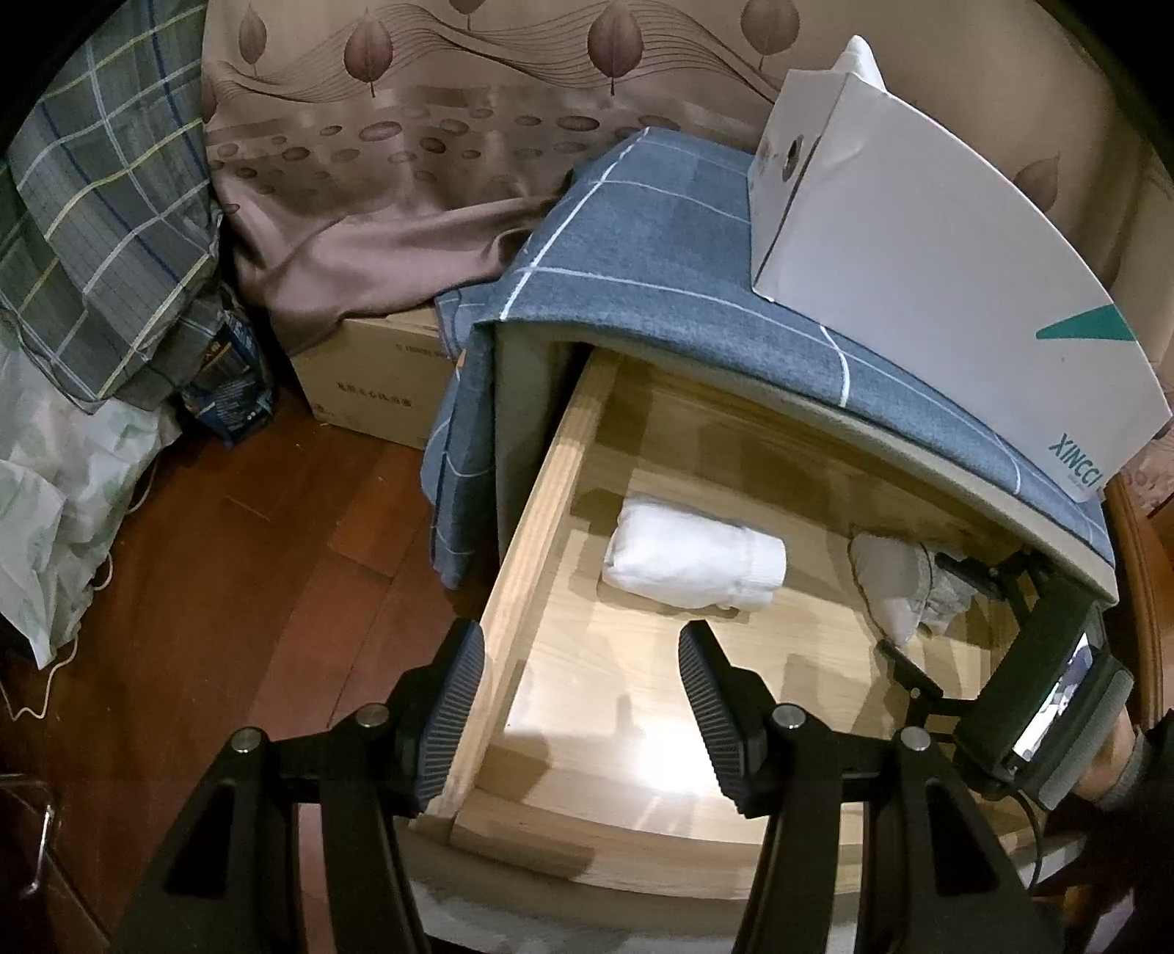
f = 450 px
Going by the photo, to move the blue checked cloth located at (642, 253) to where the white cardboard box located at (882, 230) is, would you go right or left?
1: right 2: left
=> 1: right
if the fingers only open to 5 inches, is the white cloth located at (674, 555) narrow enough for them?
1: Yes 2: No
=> 1: Yes
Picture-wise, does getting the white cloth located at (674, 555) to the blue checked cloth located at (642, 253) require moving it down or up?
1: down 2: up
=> 2: up
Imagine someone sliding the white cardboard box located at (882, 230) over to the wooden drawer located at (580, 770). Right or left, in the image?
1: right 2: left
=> 2: left
